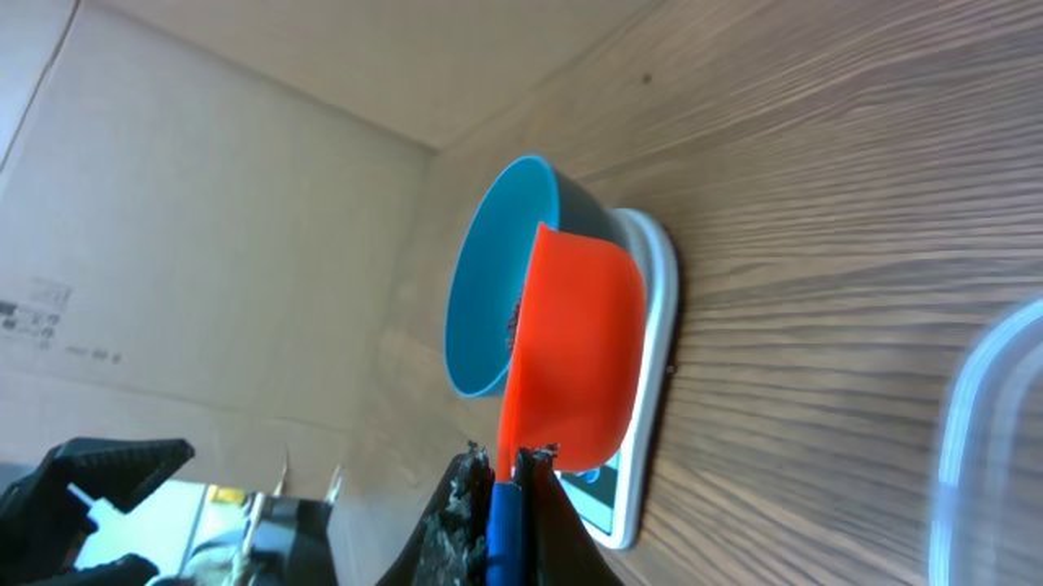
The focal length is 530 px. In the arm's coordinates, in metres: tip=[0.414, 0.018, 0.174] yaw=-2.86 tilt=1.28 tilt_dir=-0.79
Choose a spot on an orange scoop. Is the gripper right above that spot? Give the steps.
Orange scoop: pixel (580, 316)
Where the gripper would land: (985, 557)
Gap right in the picture ≈ 0.006 m (as if seen from straight overhead; perspective puts the point's pixel left of the landing spot)
Gap up in the picture ≈ 0.036 m
Picture right, in the arm's axes = (cos(yaw), sin(yaw)) = (cos(-2.86), sin(-2.86)) = (-0.961, -0.278)
Picture up, in the arm's axes = (-sin(yaw), cos(yaw)) = (0.278, -0.961)
Move = gap right × picture right + gap up × picture up = 0.006 × (-0.961, -0.278) + 0.036 × (0.278, -0.961) = (0.004, -0.036) m
Goal = tip + move = (0.414, 0.018) + (0.004, -0.036) = (0.418, -0.018) m
Length of the move = √(0.004² + (-0.036)²) = 0.036 m
Lined up (within 0.02 m)? 0.036 ≥ 0.02, so no
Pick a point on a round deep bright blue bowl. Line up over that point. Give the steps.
Round deep bright blue bowl: pixel (533, 196)
Where the gripper would land: (985, 557)
Gap right in the picture ≈ -0.163 m
Gap up in the picture ≈ 0.255 m
Picture right, in the arm's axes = (cos(yaw), sin(yaw)) = (cos(-2.86), sin(-2.86)) = (-0.961, -0.278)
Picture up, in the arm's axes = (-sin(yaw), cos(yaw)) = (0.278, -0.961)
Move = gap right × picture right + gap up × picture up = -0.163 × (-0.961, -0.278) + 0.255 × (0.278, -0.961) = (0.228, -0.200) m
Goal = tip + move = (0.414, 0.018) + (0.228, -0.200) = (0.642, -0.182) m
Length of the move = √(0.228² + (-0.200)²) = 0.303 m
Lined up before the move (within 0.02 m)? 0.303 ≥ 0.02, so no
